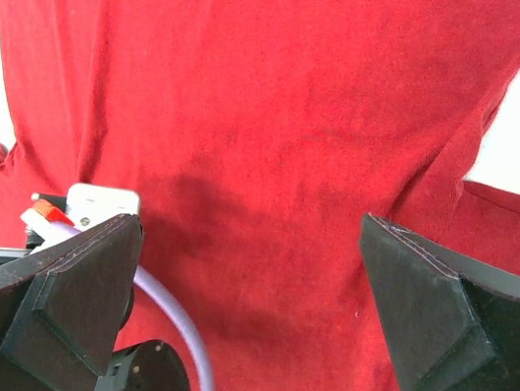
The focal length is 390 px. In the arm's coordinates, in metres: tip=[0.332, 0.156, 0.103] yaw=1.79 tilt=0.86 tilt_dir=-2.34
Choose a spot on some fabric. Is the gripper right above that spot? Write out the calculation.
Fabric: pixel (283, 81)
Spot straight below the gripper: (333, 162)
Gap right in the picture ≈ -0.037 m
Gap up in the picture ≈ 0.047 m
Picture right, in the arm's axes = (cos(yaw), sin(yaw)) = (cos(1.79), sin(1.79)) = (-0.217, 0.976)
Picture up, in the arm's axes = (-sin(yaw), cos(yaw)) = (-0.976, -0.217)
Move = gap right * picture right + gap up * picture up = -0.037 * (-0.217, 0.976) + 0.047 * (-0.976, -0.217) = (-0.038, -0.046) m
Target = tip + move = (0.332, 0.156) + (-0.038, -0.046) = (0.294, 0.110) m
Distance to move = sqrt((-0.038)^2 + (-0.046)^2) = 0.060 m
Lined up (within 0.02 m)? 0.060 >= 0.02, so no
